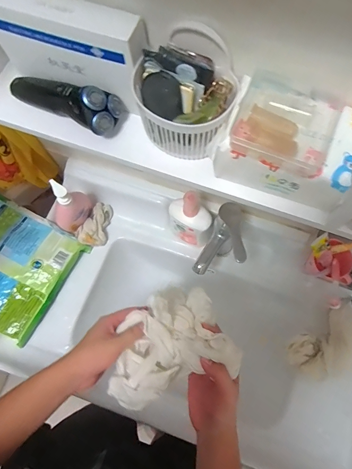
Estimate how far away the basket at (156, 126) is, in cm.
38.2
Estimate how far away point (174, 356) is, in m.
0.422
